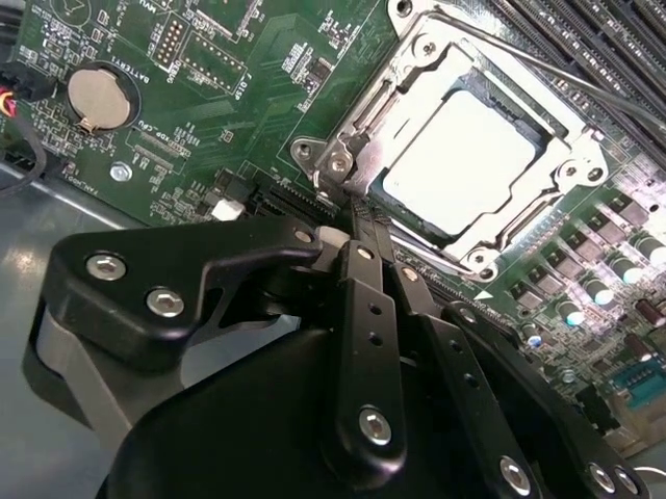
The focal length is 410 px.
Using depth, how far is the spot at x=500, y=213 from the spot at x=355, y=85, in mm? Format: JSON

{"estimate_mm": 71}

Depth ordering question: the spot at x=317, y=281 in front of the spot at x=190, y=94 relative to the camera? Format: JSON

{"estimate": true}

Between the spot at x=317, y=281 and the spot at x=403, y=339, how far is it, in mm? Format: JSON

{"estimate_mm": 27}

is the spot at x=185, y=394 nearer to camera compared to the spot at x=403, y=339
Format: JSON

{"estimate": true}

